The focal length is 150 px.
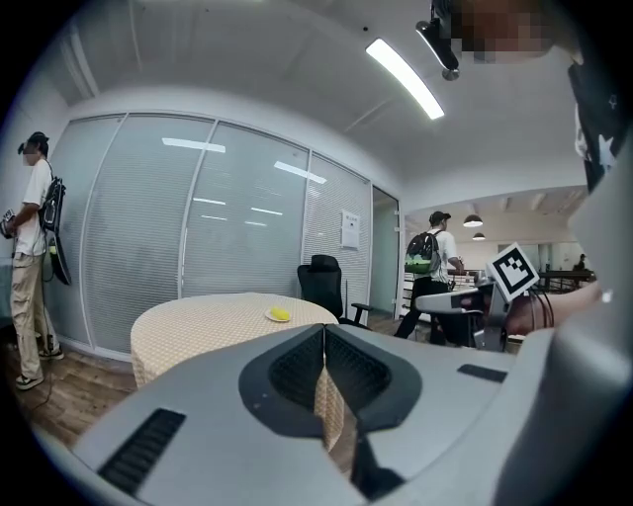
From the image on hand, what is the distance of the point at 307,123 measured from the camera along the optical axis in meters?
1.578

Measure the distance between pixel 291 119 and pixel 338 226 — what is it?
149.0 centimetres

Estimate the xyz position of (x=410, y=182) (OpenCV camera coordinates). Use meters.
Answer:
(1.869, -1.427, 2.595)

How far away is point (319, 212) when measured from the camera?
1653 mm

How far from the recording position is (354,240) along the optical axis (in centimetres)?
192.5

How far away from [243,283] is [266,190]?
0.891 meters

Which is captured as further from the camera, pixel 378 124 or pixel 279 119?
pixel 378 124

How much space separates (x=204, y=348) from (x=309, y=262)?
4.114 ft

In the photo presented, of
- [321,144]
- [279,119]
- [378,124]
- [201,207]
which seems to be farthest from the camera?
[378,124]

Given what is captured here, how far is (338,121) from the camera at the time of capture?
6.079ft

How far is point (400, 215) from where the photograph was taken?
2631 millimetres

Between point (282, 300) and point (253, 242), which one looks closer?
point (282, 300)

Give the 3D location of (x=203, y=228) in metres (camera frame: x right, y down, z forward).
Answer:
(-0.947, -0.194, 1.040)

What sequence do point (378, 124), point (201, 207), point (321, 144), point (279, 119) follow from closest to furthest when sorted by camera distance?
point (201, 207)
point (279, 119)
point (321, 144)
point (378, 124)

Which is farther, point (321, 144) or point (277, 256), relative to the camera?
point (321, 144)

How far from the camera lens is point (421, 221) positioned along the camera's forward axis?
2.441 metres

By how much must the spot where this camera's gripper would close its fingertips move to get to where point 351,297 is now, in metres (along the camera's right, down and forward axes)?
(0.423, 0.548, 1.784)

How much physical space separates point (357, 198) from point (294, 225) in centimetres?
105.9

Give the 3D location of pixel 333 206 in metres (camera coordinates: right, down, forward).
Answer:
(0.182, -0.565, 1.765)

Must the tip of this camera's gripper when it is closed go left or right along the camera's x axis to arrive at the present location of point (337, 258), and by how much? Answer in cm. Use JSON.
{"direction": "right", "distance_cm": 21.9}

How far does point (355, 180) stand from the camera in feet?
6.540

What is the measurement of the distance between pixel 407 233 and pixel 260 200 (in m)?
2.635

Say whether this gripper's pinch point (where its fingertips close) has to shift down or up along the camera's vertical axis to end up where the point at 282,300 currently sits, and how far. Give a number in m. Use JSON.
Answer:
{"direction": "down", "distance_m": 0.299}

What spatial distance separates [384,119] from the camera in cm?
194.9

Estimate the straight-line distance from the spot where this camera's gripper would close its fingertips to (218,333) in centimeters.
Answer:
59.9

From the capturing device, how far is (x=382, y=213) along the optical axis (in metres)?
2.674

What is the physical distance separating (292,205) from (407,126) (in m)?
2.684
